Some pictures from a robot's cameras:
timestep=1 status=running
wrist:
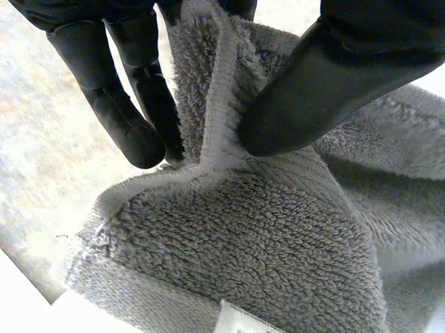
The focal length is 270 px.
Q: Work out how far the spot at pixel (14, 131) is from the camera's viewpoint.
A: 0.57 metres from the camera.
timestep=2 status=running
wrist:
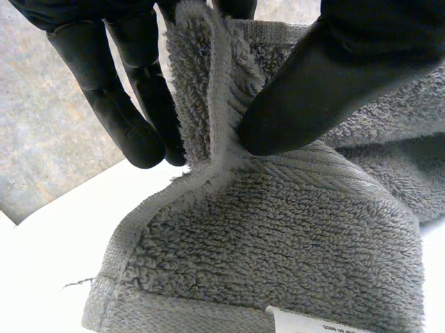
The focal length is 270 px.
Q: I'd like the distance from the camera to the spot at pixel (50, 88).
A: It's 0.57 metres away.
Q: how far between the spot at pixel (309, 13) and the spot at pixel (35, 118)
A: 0.72 metres or so.
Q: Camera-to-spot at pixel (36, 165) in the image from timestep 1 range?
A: 0.59 metres.
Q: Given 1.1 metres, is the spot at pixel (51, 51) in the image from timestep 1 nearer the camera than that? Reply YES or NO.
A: YES
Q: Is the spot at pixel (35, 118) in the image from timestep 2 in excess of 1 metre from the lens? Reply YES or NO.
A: NO
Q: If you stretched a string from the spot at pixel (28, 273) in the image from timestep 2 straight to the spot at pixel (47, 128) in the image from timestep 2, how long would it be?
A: I'd say 0.31 metres.
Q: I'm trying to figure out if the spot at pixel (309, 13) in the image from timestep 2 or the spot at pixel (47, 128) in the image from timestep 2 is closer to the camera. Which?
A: The nearer one is the spot at pixel (47, 128) in the image from timestep 2.
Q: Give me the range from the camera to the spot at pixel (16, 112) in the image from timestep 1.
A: The spot at pixel (16, 112) in the image from timestep 1 sits about 0.56 metres away.
